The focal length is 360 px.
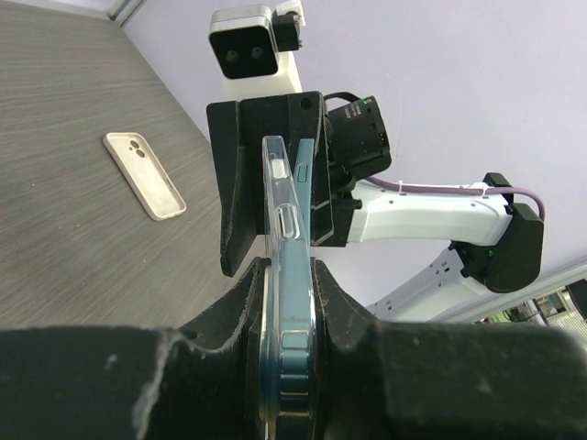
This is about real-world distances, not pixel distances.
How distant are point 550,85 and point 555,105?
0.039 meters

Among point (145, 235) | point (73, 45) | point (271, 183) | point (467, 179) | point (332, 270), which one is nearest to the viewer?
point (271, 183)

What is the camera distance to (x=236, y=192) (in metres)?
0.223

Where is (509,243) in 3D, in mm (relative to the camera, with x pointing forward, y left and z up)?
(392, -236, -23)

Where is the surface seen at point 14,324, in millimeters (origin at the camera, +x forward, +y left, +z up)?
(318, 250, -91)

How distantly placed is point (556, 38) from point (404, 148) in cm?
31.7

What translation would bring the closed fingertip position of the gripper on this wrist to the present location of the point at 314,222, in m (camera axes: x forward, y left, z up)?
(0.104, -0.017, 0.018)

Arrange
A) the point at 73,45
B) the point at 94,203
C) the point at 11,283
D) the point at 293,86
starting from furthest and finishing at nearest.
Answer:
the point at 73,45 > the point at 94,203 > the point at 11,283 > the point at 293,86

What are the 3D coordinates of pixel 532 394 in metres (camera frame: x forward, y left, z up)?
(0.030, -0.020, -0.015)

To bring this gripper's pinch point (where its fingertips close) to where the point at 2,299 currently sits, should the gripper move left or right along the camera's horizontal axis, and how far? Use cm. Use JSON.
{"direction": "left", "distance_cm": 25.9}

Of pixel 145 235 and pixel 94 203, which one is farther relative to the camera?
pixel 145 235

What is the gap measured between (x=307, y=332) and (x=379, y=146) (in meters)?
0.274

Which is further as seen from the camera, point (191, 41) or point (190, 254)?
point (191, 41)

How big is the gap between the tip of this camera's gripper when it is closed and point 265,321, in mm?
59

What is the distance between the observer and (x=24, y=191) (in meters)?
0.388

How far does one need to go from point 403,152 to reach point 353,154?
1.536 feet

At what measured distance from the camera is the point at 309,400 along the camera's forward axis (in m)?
0.078

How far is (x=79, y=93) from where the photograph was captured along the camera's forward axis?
21.00 inches

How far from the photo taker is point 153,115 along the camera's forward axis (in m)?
0.664

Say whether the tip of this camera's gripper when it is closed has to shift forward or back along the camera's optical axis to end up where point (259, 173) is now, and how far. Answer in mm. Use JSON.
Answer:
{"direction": "forward", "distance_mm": 112}

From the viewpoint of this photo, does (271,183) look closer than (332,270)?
Yes

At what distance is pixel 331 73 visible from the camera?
0.729m

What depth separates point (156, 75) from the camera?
749mm

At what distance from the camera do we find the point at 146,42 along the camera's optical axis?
0.779 meters

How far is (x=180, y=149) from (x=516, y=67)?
2.125ft

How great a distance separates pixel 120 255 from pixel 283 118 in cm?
31.1

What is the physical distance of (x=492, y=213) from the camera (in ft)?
1.269
